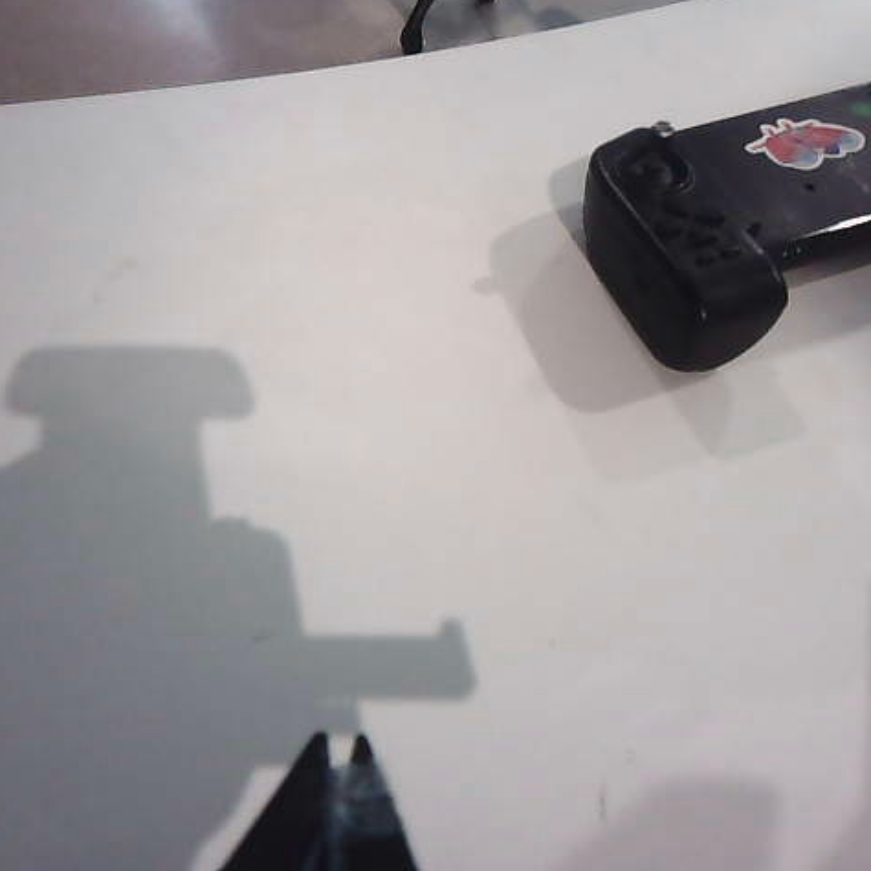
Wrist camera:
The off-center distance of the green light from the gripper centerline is 20.3 centimeters to the right.
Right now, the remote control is 31.5 centimeters from the gripper tips.
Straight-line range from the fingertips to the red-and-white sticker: 35.8 centimeters.
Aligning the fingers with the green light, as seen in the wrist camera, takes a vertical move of 2.5 centimeters up.
